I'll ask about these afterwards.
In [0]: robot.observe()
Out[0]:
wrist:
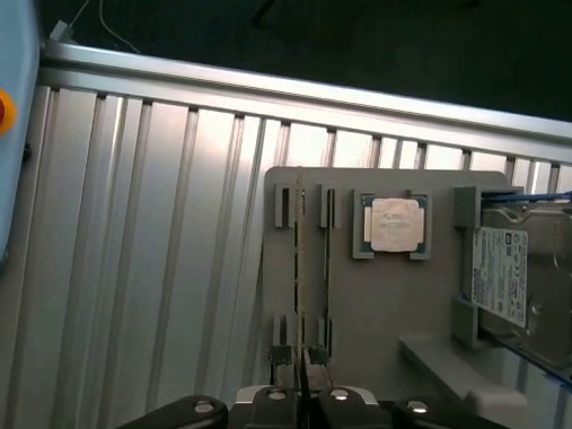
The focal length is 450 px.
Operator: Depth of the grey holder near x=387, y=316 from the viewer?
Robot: 0.381 m
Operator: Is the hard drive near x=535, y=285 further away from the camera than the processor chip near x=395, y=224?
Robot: no
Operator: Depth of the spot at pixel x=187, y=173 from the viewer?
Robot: 0.380 m
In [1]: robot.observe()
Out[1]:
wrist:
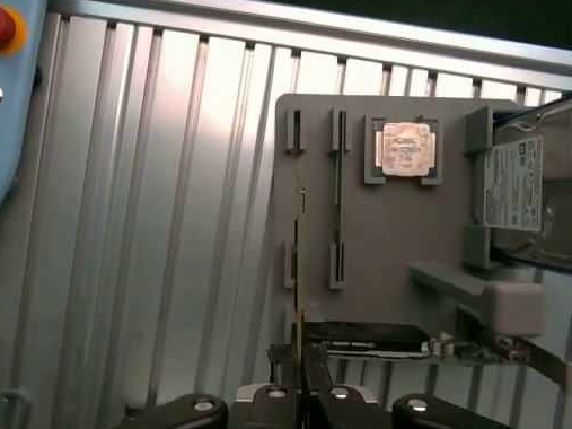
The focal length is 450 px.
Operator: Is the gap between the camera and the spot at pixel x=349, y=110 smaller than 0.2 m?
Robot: no
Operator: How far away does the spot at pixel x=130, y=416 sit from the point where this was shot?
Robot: 0.377 m
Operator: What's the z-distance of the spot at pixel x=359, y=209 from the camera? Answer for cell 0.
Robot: 0.367 m
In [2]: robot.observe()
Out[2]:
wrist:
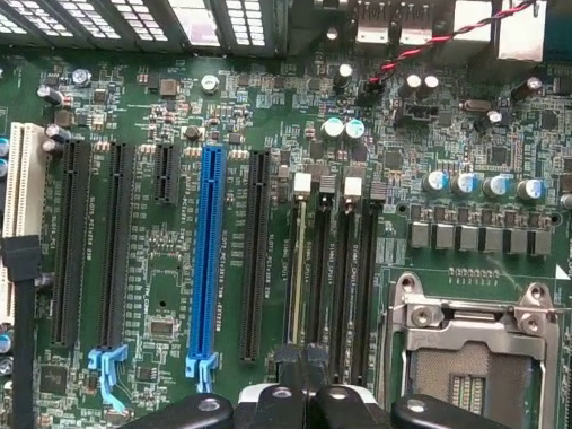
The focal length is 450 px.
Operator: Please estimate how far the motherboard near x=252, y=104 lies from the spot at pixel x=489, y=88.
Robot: 0.105 m
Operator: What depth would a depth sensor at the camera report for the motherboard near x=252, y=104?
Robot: 0.198 m
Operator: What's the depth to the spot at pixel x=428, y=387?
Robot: 0.193 m
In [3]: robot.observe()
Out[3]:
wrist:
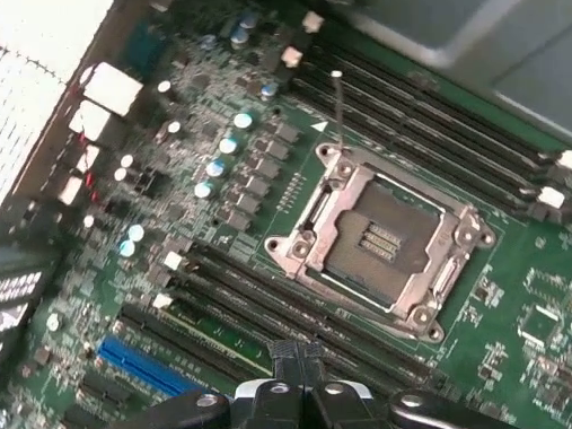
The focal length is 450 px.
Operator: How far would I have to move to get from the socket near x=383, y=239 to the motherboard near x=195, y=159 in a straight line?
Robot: 0.107 m
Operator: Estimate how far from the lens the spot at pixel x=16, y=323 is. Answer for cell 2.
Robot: 0.180 m
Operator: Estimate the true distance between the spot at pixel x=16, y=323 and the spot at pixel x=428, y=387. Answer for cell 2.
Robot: 0.176 m
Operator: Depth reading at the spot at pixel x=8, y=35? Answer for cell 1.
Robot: 0.322 m
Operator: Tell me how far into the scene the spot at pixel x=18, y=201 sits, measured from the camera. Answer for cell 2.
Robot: 0.185 m
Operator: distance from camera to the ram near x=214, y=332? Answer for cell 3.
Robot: 0.230 m
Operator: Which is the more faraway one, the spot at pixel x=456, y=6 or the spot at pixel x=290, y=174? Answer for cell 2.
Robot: the spot at pixel x=290, y=174
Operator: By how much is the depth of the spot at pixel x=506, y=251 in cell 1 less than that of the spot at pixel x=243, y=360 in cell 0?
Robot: 0.054 m
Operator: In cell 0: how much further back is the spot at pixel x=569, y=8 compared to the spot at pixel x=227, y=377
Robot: 0.858 m
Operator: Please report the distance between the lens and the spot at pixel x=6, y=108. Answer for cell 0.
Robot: 0.333 m
